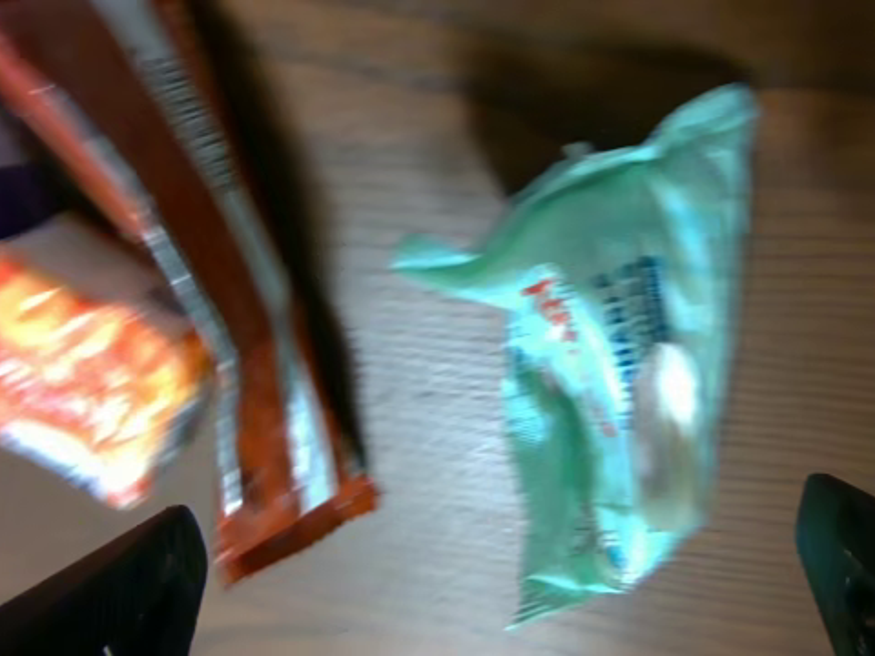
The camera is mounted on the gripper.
After flipping this image so left swaps with right, is the long orange-red wrapper on the right or left?
Right.
If this picture were rotated 180 degrees, would the mint-green packet at x=633, y=365 end up to the right or left of the long orange-red wrapper?
Left.
If a detector's box slid from the mint-green packet at x=633, y=365 onto the small orange packet at x=86, y=372 by mistake, did it slide right or left?
Left.
Reading the photo row by row from the top, which of the small orange packet at x=86, y=372 or the long orange-red wrapper would you reach first?
The long orange-red wrapper.
Scanning the gripper right-to-left across the camera view, does it line up with the small orange packet at x=86, y=372 before or after crossing where it is now?
After.
